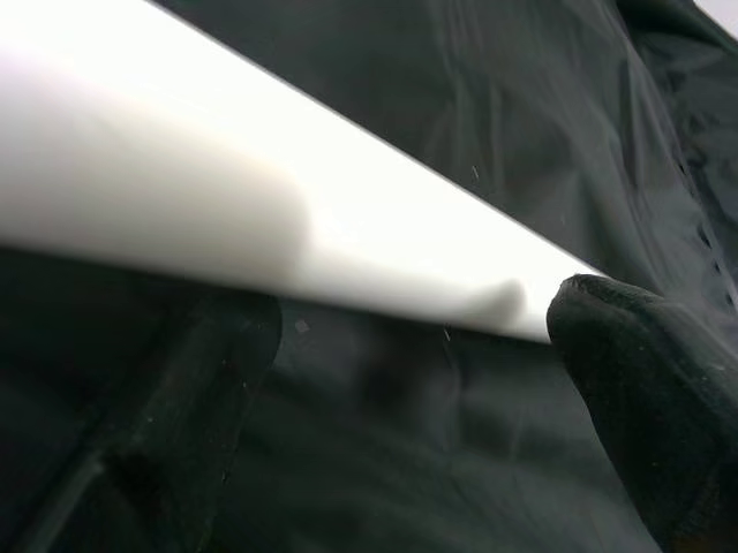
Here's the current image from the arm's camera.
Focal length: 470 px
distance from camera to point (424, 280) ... 10cm.
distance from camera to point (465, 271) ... 11cm.
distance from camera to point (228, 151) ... 7cm.
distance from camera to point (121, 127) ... 6cm.
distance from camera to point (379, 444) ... 12cm.
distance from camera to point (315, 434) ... 11cm.
